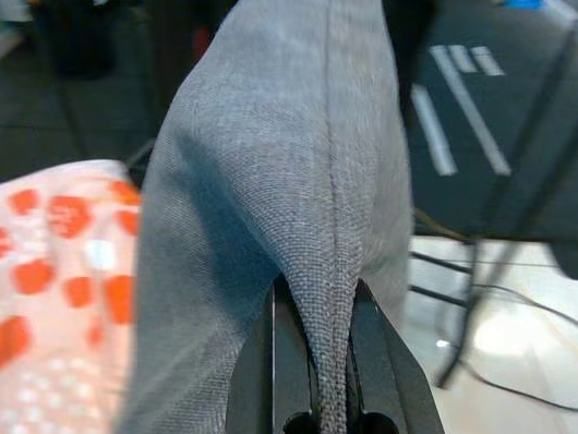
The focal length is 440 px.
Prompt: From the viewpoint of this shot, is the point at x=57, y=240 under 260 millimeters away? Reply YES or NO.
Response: NO

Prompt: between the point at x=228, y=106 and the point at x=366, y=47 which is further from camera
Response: the point at x=366, y=47

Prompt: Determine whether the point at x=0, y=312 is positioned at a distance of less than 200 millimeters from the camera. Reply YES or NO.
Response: NO

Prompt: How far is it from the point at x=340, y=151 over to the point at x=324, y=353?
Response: 58 millimeters

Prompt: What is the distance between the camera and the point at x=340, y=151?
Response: 115 millimeters

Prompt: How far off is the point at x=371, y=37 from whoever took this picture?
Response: 199 millimeters

